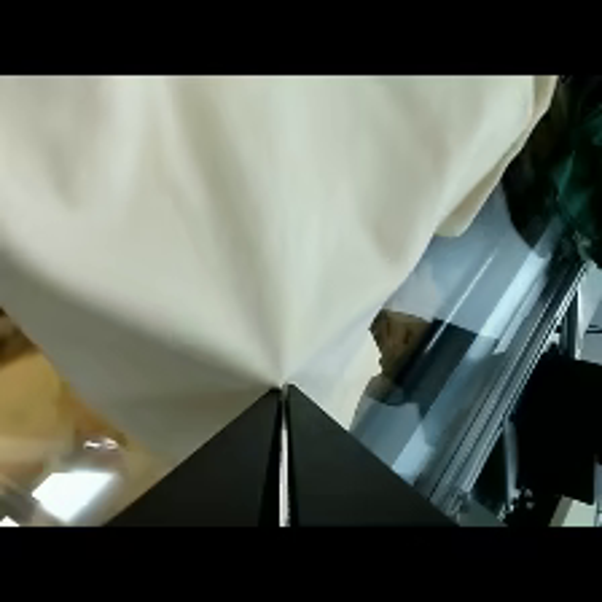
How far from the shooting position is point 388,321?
0.431m

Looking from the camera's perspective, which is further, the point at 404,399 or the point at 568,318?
the point at 568,318

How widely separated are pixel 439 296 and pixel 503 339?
0.141 meters

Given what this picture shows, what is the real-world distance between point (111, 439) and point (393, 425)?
264 millimetres

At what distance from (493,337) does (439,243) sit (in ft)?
0.467

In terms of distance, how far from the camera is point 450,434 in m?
0.529

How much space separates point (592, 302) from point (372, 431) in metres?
0.509

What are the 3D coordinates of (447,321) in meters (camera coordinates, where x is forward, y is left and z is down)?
(0.504, -0.130, 0.008)

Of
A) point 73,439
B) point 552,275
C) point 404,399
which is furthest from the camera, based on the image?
point 552,275

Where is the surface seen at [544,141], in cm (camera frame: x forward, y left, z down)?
(54.9, -22.5, -14.5)

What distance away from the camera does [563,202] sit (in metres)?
0.604

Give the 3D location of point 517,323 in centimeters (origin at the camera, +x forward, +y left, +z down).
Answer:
(61.2, -22.5, 1.2)

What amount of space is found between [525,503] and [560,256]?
26.6cm

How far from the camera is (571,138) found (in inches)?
21.58

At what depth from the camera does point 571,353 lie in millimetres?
724

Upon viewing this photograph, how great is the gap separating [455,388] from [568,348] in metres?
0.257

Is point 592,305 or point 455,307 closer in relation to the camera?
point 455,307

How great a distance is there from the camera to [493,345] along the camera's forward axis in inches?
22.47

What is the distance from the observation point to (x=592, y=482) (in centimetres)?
59.2

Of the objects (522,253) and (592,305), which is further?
(592,305)

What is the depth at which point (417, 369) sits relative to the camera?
0.484 meters

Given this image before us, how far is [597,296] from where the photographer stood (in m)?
0.841

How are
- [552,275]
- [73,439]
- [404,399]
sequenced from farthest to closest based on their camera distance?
[552,275] → [404,399] → [73,439]
